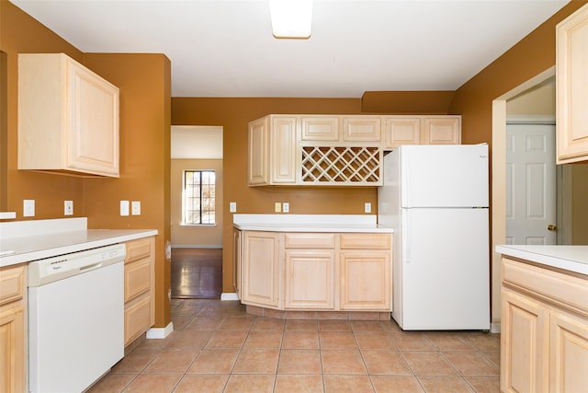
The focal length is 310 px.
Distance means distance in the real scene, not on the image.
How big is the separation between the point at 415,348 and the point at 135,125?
294 cm

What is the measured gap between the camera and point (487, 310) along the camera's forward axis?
8.86 feet

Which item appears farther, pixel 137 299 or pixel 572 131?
pixel 137 299

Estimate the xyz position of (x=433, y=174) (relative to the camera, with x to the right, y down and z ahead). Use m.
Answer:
(1.22, -0.19, 2.72)

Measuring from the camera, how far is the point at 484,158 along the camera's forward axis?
2.72m

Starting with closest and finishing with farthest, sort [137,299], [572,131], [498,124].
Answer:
[572,131] → [137,299] → [498,124]

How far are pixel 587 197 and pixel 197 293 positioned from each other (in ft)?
14.2

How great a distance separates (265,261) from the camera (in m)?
3.08

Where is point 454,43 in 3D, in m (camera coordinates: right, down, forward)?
(1.28, -1.22, 2.48)

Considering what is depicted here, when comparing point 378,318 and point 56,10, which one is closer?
point 56,10

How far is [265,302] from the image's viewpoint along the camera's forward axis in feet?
10.1

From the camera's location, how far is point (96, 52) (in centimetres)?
264

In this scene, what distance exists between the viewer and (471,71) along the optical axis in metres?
3.00

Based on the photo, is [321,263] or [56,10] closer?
[56,10]

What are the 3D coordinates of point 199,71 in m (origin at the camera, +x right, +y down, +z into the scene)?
(-0.92, -1.22, 3.01)

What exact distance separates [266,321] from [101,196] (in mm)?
1871

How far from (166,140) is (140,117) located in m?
0.28

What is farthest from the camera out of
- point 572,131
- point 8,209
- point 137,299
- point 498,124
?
point 498,124

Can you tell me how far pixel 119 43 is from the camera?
249 centimetres

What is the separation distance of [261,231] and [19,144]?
6.38ft

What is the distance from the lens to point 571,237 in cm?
304

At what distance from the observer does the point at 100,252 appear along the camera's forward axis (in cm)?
185

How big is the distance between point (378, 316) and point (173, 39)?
3048mm
